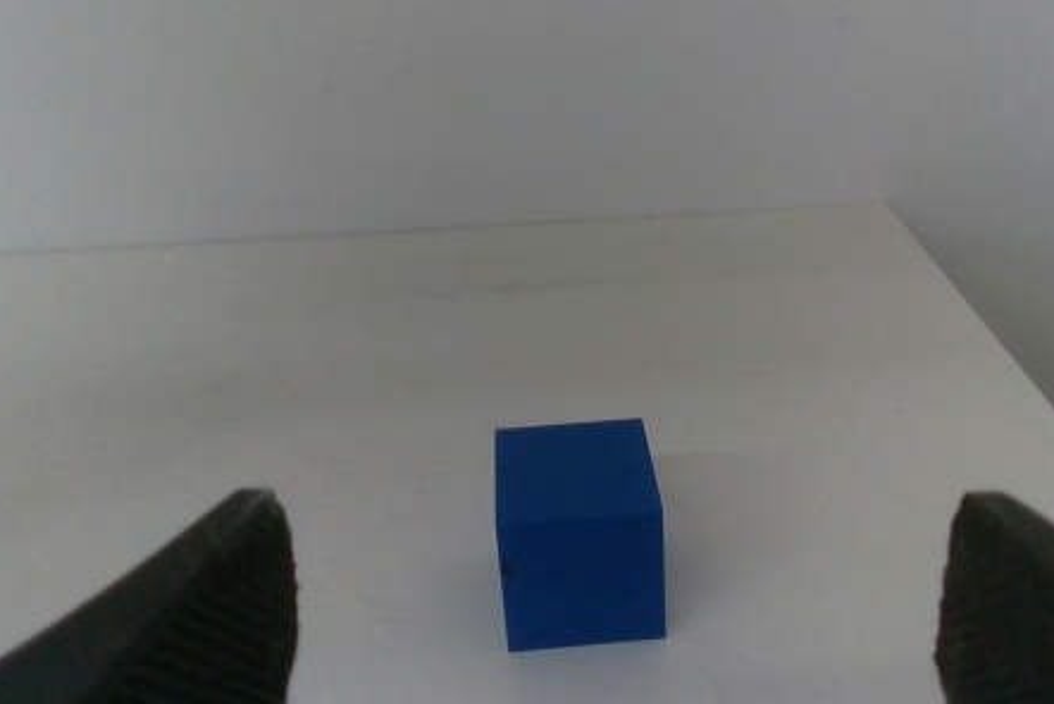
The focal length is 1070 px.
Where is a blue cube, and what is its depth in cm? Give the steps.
Location: (578, 528)
Edges: (572, 423), (589, 644)
Size in pixels = √((589 - 572)² + (644 - 423)²) = 222 px
True size ≈ 6.9 cm
Distance from the camera = focal length × true size / size in pixels = 1070 × 6.9 / 222 = 33.3 cm
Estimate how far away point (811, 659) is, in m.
0.32
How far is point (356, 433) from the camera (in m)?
0.46
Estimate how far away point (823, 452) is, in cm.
42.3
